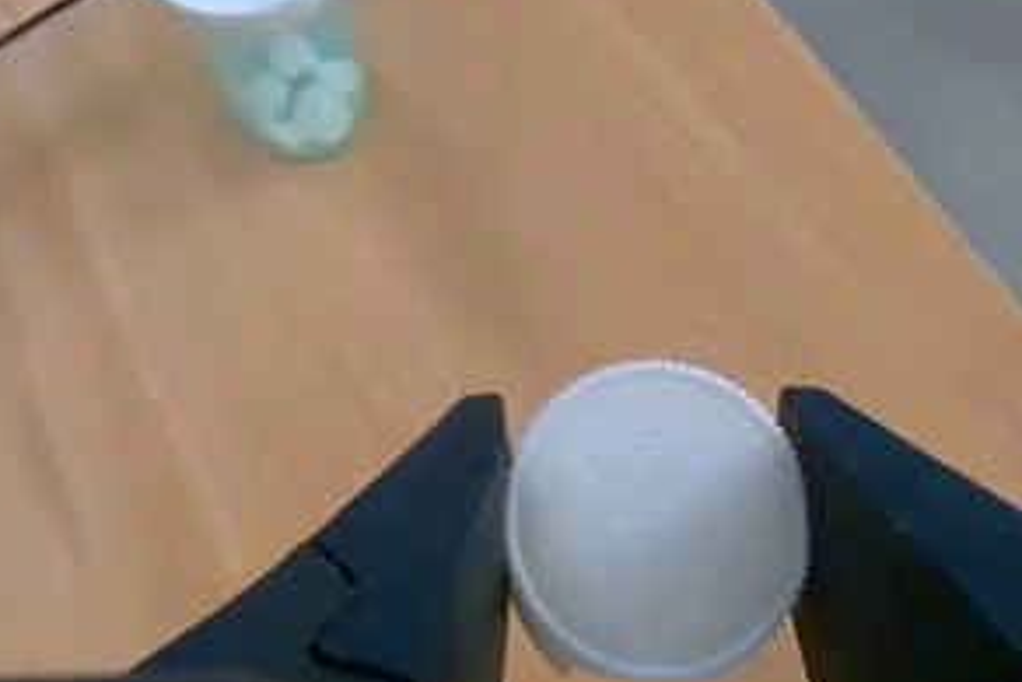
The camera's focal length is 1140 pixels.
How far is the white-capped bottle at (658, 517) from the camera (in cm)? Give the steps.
Physical span ~ 2.6 cm
Edges: (658, 358), (658, 680)
Span in pixels = 680 - 358 = 322 px
Depth = focal length * physical span / span in pixels = 1140 * 2.6 / 322 = 9.2 cm
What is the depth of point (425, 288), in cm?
18.8
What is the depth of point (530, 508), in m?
0.094
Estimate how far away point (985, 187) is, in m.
1.230
